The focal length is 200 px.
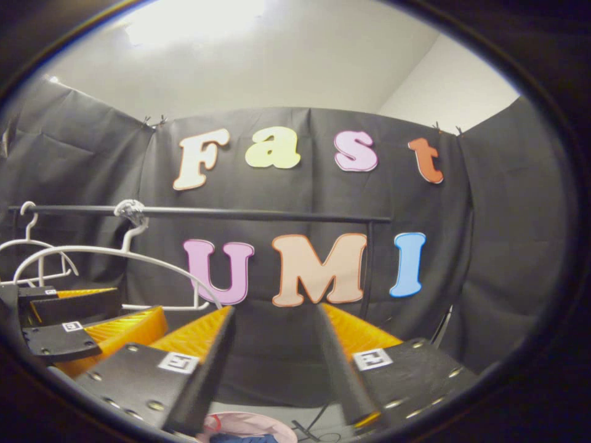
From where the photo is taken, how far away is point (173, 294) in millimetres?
631

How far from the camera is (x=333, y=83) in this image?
974 mm

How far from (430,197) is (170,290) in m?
1.21

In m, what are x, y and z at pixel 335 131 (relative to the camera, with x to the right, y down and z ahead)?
(0.203, -0.480, 0.815)

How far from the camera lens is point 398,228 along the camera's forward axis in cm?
69.3

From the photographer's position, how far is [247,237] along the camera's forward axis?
2.249ft

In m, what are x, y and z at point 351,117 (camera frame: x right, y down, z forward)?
(0.306, -0.607, 0.844)

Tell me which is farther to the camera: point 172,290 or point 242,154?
point 242,154

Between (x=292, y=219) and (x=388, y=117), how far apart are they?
3.238 feet

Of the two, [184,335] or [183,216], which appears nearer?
[184,335]

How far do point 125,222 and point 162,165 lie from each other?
1.241ft

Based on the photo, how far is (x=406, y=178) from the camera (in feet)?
2.43

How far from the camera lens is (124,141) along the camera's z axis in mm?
629

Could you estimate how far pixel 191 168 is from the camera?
2.474 feet

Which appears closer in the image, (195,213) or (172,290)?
(195,213)

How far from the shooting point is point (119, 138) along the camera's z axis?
1.948 feet

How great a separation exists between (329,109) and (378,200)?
607mm

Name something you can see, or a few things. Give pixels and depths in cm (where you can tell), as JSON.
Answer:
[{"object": "rail", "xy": [248, 214], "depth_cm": 30.5}, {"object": "hamper", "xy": [248, 424]}, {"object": "empty hanger", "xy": [126, 251]}]
